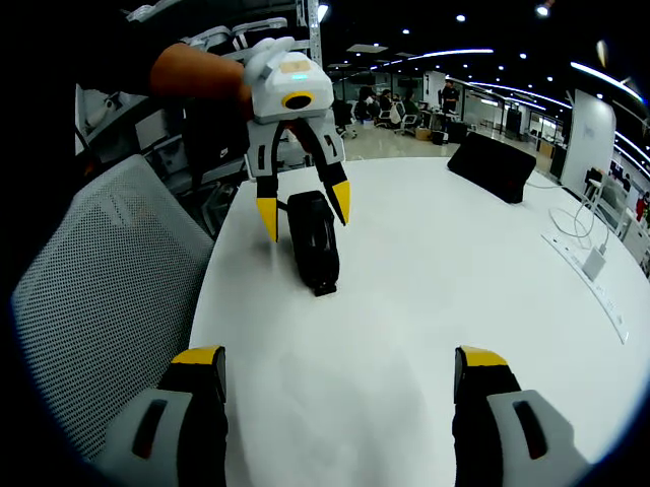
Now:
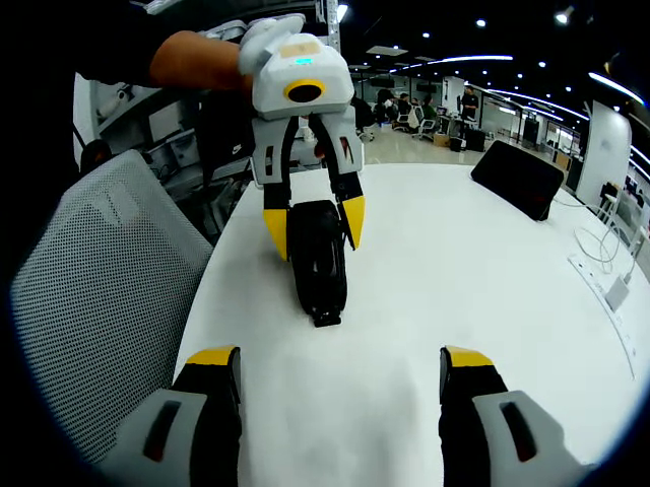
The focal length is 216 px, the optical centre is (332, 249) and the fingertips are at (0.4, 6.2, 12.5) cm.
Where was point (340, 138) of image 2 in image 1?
[324, 136]
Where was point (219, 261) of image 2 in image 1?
[222, 252]
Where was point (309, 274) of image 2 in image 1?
[307, 248]
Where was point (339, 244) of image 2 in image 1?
[330, 221]
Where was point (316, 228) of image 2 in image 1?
[308, 212]
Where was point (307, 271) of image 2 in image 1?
[305, 246]
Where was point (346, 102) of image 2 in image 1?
[328, 108]
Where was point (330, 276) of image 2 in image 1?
[325, 250]
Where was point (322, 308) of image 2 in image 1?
[320, 278]
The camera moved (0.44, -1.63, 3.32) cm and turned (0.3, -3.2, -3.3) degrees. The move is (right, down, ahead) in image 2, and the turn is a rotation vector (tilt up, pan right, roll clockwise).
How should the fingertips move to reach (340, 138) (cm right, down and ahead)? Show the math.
Match in image 1: (324, 136)
Lens distortion: small
Corrected for the turn = (324, 136) rotated by (-0.3, 3.2, 3.3) degrees = (343, 137)
Shift in x = 343 - 340 = 3 px, too small to triangulate
Depth ~ 16.8 cm
Right of the camera ~ 0.7 cm
Down from the camera ~ -9.5 cm
From the fingertips = (right, down, depth) - fingertips = (0.7, -9.5, 16.8) - (0.4, 6.2, 12.5) = (0.3, -15.7, 4.3) cm
Between the fingers? no
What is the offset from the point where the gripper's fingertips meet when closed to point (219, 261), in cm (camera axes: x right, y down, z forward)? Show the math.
Match in image 1: (222, 252)
Lens distortion: too large to triangulate
Depth ~ 26.6 cm
Right of the camera ~ -15.4 cm
Down from the camera ~ 1.7 cm
From the fingertips = (right, down, depth) - fingertips = (-15.4, 1.7, 26.6) - (0.4, 6.2, 12.5) = (-15.8, -4.5, 14.1) cm
Between the fingers? no
